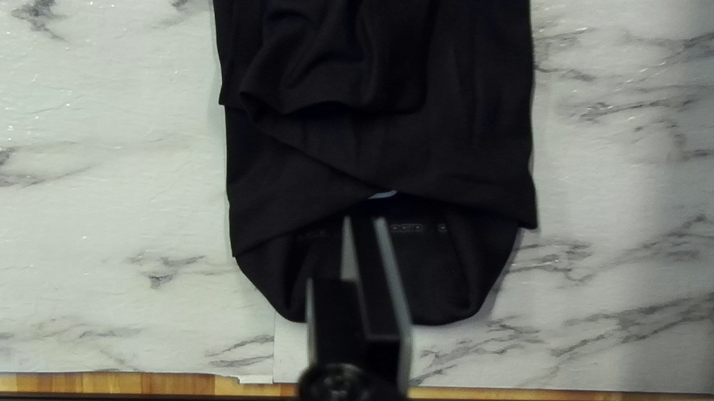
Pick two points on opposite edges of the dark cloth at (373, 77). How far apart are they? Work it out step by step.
True size ≈ 18.6 cm
Endpoints: (222, 84), (531, 71)
Apparent size = sqrt((531 - 222)^2 + (84 - 71)^2) = 309 px
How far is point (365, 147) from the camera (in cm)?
44.7
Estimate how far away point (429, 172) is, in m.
0.450
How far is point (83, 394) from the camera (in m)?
0.527
